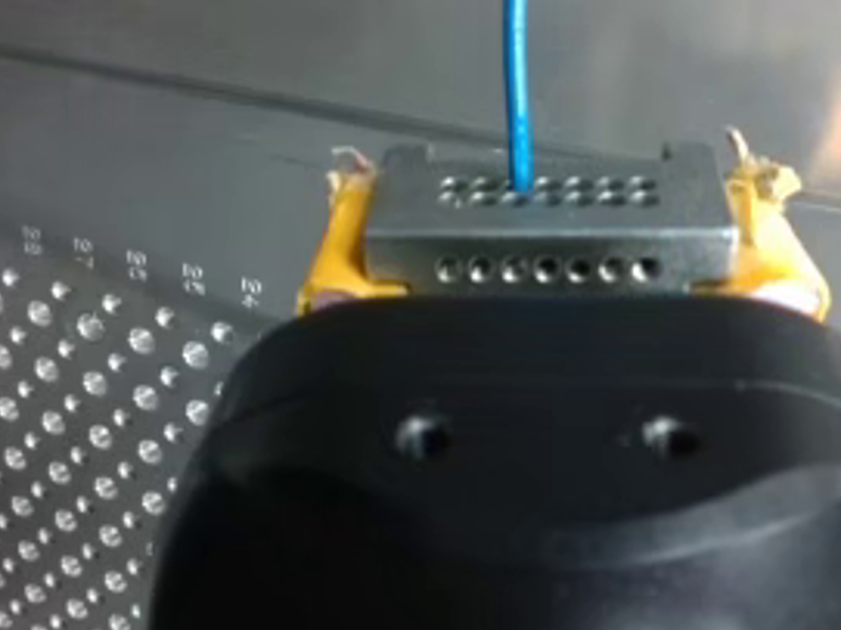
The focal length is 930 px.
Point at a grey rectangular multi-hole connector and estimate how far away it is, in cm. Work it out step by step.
Pixel: (619, 225)
Edge pixels: (370, 221), (730, 217)
Size in the image = sqrt((730 - 370)^2 + (221 - 217)^2) = 360 px
Physical size ≈ 4.6 cm
Distance from the camera = focal length * physical size / size in the image = 930 * 4.6 / 360 = 11.9 cm
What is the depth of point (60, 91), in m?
0.269
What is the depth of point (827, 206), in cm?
20.8
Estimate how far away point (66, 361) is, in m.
0.308
